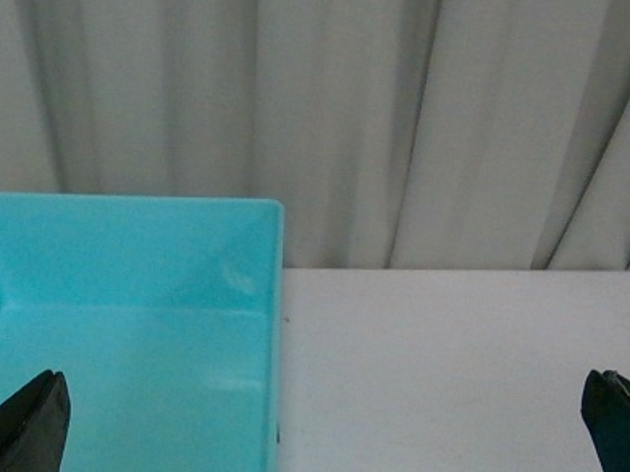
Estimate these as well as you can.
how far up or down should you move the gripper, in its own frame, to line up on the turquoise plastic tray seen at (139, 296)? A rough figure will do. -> The TCP, moving up or down in the end effector's frame to center on the turquoise plastic tray seen at (139, 296), needs to go 23 cm down.
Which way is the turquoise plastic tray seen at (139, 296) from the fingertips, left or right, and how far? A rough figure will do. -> For the turquoise plastic tray: 11 cm to the left.
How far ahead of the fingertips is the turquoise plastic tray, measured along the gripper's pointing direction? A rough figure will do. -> Looks like 36 cm.
